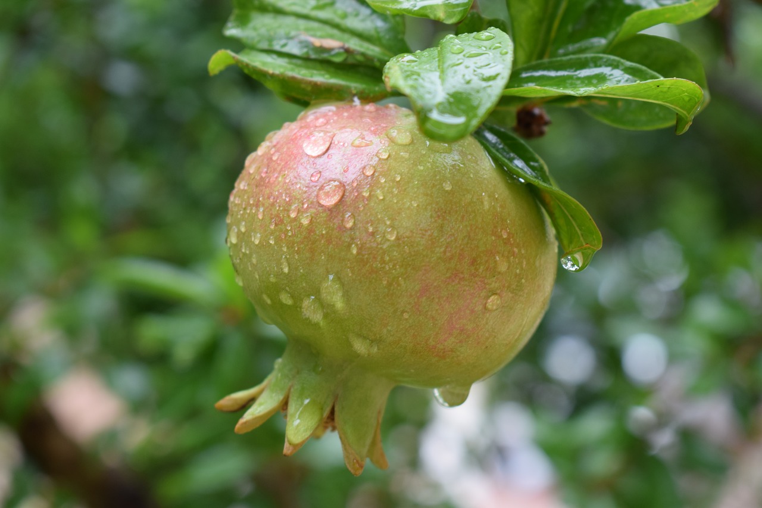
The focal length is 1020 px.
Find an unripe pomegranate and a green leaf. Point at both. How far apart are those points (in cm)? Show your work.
Unripe pomegranate: at (381, 268), depth ~ 20.1 cm
Green leaf: at (608, 86), depth ~ 19.5 cm
Offset across the image ~ 5.6 cm
Depth offset = 20.1 - 19.5 = 0.6 cm
Distance = sqrt(offset across the image**2 + depth offset**2) = sqrt(5.6**2 + 0.6**2) = 5.6 cm
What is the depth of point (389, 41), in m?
0.232
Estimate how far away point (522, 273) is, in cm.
21.2
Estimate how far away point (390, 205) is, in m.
0.201
